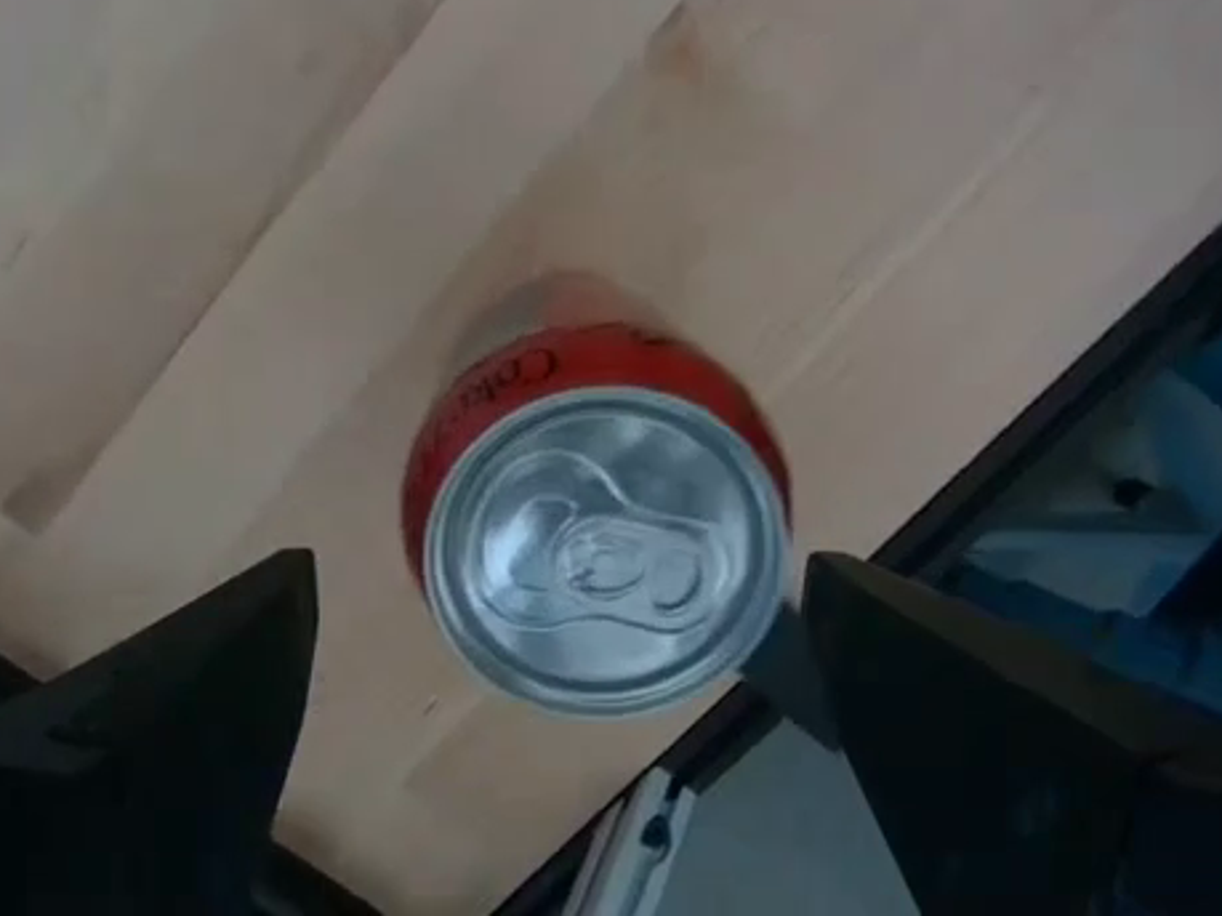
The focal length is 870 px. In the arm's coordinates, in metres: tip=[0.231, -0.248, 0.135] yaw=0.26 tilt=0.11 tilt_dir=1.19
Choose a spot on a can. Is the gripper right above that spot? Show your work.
Can: at (597, 485)
Going straight down, the gripper lands at: (555, 522)
Offset right in the image ≈ 0.007 m
Offset up in the image ≈ 0.005 m
Image right, in the arm's axes = (cos(yaw), sin(yaw)) = (cos(0.26), sin(0.26)) = (0.966, 0.257)
Image up, in the arm's axes = (-sin(yaw), cos(yaw)) = (-0.257, 0.966)
Move = offset right · image right + offset up · image up = 0.007 · (0.966, 0.257) + 0.005 · (-0.257, 0.966) = (0.005, 0.007) m
Target = tip + move = (0.231, -0.248) + (0.005, 0.007) = (0.236, -0.241) m
Distance to move = √(0.005² + 0.007²) = 0.009 m
Lined up (within 0.02 m)? 0.009 < 0.02, so yes
